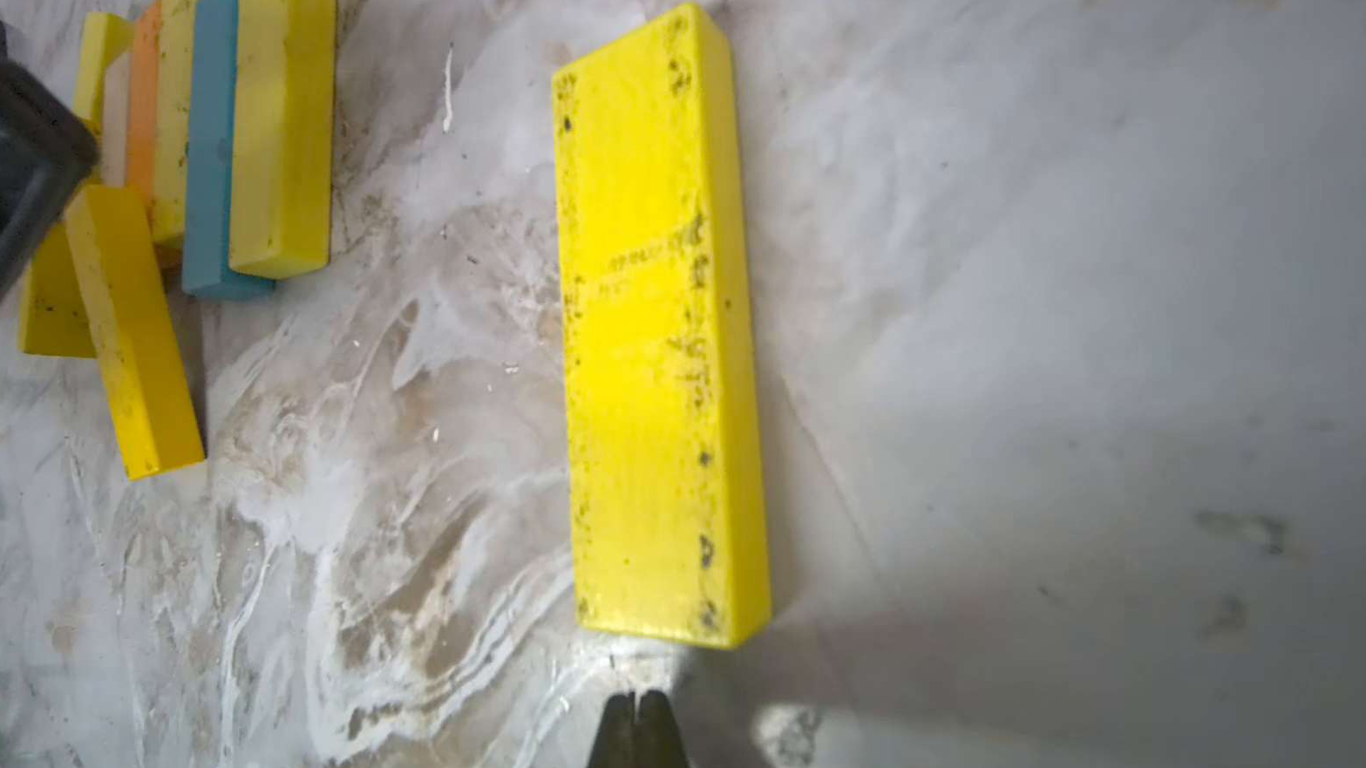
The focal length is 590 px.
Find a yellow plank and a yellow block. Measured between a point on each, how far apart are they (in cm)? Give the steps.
Yellow plank: pixel (118, 273), depth ≈ 19.3 cm
Yellow block: pixel (659, 360), depth ≈ 8.8 cm
Offset across the image ≈ 17.8 cm
Depth offset = 19.3 − 8.8 = 10.5 cm
Straight-line distance = √(offset across the image² + depth offset²) = √(17.8² + 10.5²) = 20.7 cm
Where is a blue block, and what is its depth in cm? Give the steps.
Position in the image: (206, 273)
Edge pixels: (196, 12), (229, 298)
Span in pixels = √((229 − 196)² + (298 − 12)²) = 288 px
Real span ≈ 9.0 cm
Distance = focal length × real span ÷ span in pixels = 590 × 9.0 ÷ 288 = 18.4 cm
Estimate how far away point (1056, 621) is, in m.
0.072
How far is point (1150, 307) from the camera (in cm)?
6.9
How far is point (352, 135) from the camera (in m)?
0.163
